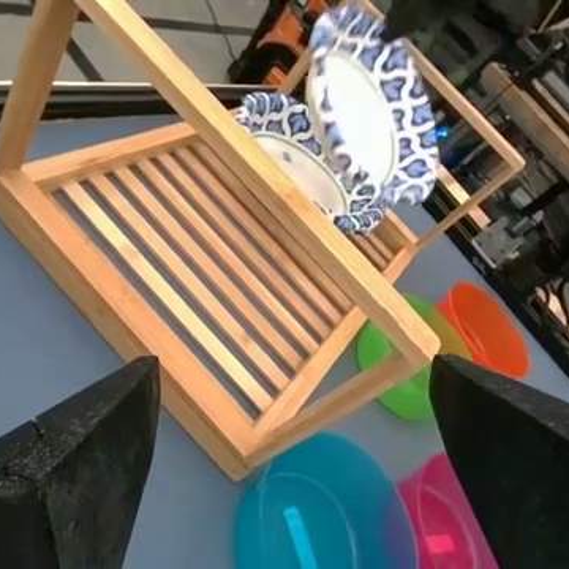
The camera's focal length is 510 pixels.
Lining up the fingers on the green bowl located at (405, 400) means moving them 13 centimeters to the right and 19 centimeters down.
